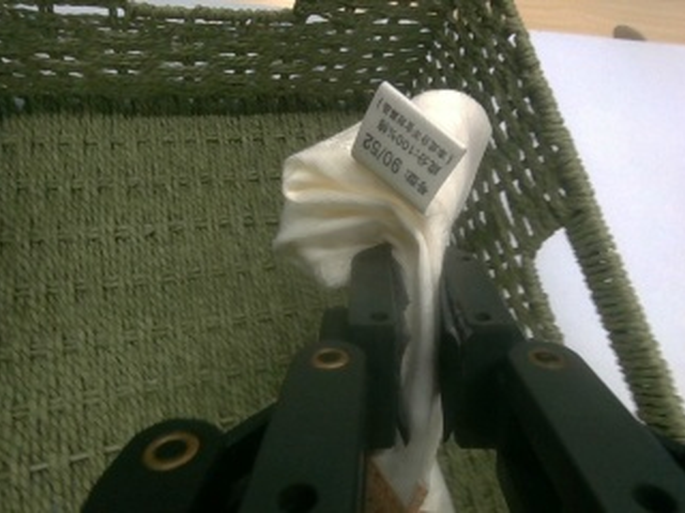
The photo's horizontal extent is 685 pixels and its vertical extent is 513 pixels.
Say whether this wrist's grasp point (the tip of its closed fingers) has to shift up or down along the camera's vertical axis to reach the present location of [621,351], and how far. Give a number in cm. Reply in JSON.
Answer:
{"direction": "down", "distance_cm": 2.7}

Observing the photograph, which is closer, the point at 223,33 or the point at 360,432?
the point at 360,432

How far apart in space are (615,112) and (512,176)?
0.247 meters

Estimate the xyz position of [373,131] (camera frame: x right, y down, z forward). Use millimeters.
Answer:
(6, -25, 93)

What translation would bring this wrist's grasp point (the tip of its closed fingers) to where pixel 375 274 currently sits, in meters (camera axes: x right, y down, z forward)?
(-0.009, -0.004, -0.021)

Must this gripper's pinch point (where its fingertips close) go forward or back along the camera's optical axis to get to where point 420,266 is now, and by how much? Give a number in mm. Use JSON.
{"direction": "back", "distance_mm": 18}

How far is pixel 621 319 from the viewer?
0.537 feet

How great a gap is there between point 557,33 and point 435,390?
42.6 cm

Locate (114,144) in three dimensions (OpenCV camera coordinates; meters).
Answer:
(-0.121, -0.060, 0.253)

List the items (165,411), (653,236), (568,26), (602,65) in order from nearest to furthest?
(165,411) → (653,236) → (602,65) → (568,26)

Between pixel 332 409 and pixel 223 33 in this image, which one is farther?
pixel 223 33

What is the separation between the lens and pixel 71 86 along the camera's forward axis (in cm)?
24.4

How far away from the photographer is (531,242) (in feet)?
0.681

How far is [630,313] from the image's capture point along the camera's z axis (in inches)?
6.31

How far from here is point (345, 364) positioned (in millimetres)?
70

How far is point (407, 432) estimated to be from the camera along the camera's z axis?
0.294 feet

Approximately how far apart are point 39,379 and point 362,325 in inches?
7.49

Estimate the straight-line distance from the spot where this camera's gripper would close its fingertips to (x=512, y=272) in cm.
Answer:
12.8

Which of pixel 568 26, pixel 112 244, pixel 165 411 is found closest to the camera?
pixel 165 411

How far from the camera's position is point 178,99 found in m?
0.269

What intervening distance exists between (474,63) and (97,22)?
7.12 inches

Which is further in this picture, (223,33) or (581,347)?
(581,347)

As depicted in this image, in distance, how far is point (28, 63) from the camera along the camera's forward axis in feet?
0.741

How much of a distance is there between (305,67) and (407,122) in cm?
19.9

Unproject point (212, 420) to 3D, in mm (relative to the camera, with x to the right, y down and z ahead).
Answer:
(-59, 75, 216)

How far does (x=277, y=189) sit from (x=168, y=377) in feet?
0.376

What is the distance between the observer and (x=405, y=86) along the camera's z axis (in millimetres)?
302
